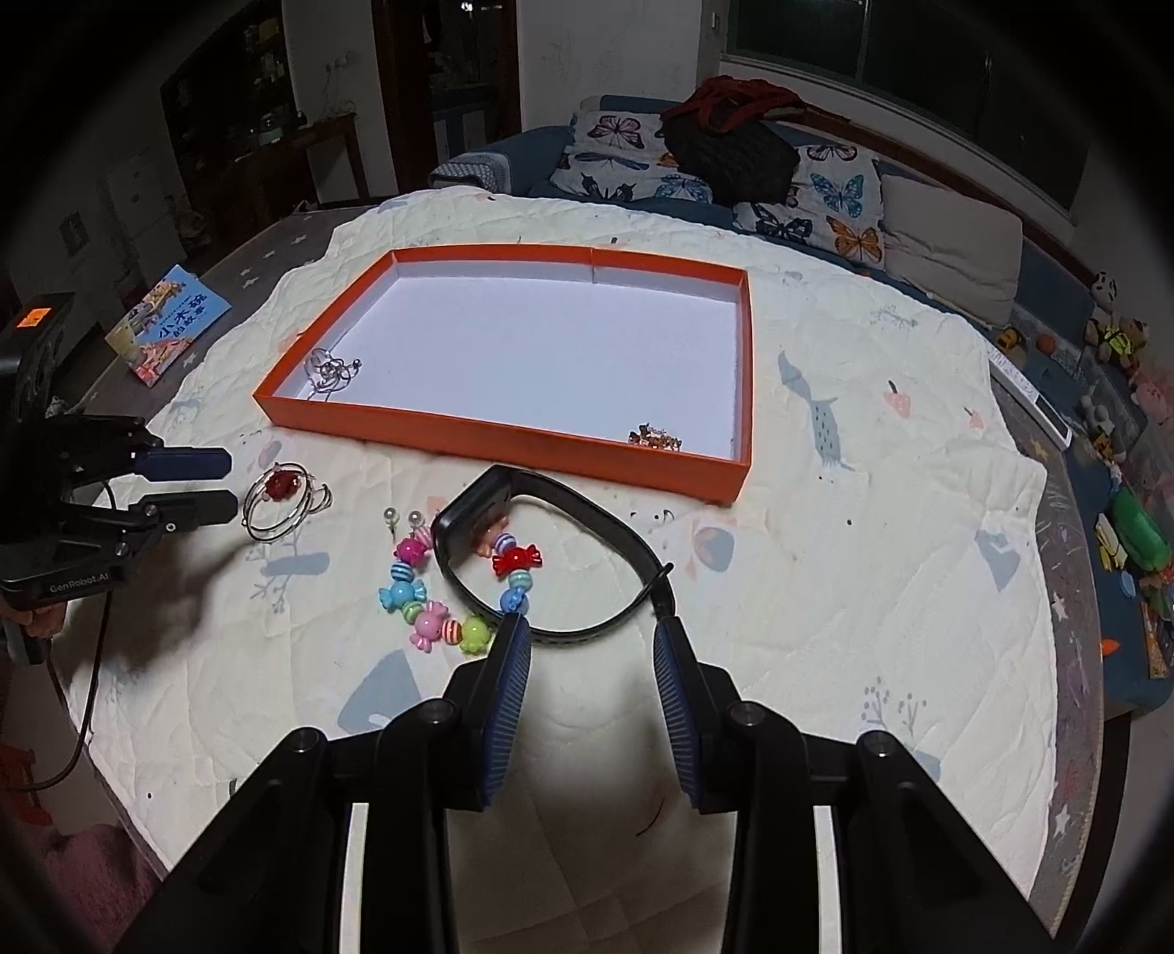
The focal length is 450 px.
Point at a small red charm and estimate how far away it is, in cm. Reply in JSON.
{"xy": [515, 558], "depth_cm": 18.8}
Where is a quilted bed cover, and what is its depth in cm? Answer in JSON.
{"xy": [870, 581], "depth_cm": 18.6}
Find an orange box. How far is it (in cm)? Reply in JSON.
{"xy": [572, 346], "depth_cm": 27.3}
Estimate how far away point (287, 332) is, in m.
0.31
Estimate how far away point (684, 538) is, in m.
0.20
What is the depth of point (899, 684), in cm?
15.7
